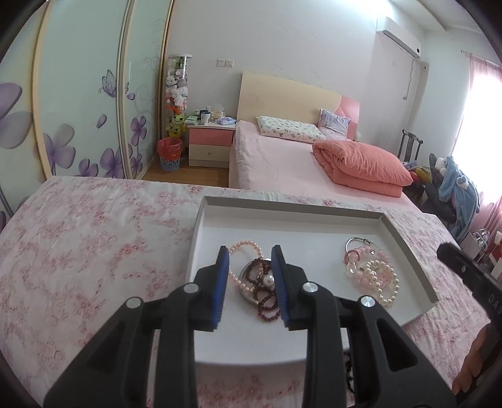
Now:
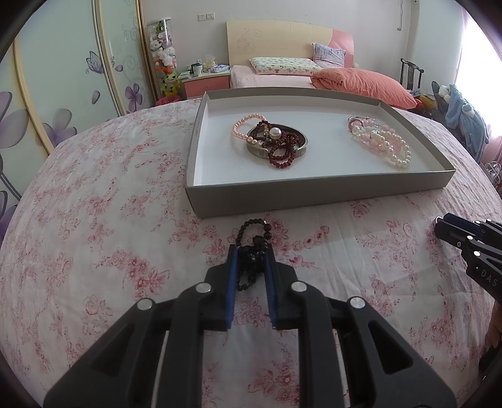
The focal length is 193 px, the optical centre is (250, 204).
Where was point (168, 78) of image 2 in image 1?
[175, 119]
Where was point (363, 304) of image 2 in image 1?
on the gripper
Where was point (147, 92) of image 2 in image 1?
[153, 127]
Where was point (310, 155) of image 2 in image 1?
hidden
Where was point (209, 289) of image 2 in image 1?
on the gripper
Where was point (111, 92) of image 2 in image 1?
[118, 120]
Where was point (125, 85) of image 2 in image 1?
[133, 116]
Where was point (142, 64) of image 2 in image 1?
[154, 97]
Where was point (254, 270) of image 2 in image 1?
out of view
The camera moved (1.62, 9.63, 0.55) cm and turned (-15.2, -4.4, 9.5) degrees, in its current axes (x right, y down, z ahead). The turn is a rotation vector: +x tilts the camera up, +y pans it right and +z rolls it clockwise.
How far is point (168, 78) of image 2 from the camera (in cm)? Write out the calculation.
Same point in image 1: (175, 119)
Lens distortion: too large to triangulate
Estimated depth ≈ 149.6 cm
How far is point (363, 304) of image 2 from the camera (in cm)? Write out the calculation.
Same point in image 1: it moves with the camera, so can't triangulate
Estimated depth ≈ 5.8 cm
